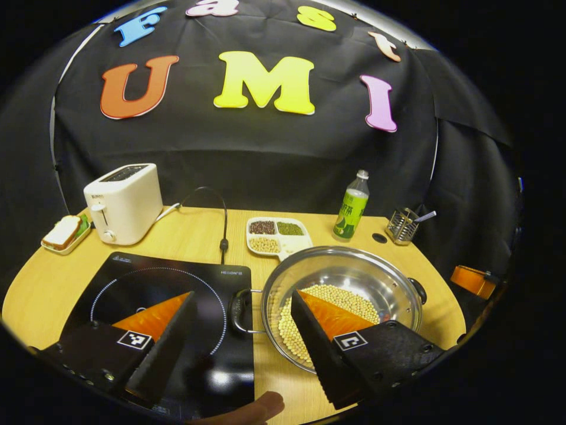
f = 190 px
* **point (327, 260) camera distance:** 30.2 cm
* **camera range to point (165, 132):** 47.1 cm
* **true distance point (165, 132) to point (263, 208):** 45.7 cm
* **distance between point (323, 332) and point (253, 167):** 57.9 cm
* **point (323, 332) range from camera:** 8.8 cm
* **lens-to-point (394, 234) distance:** 48.0 cm
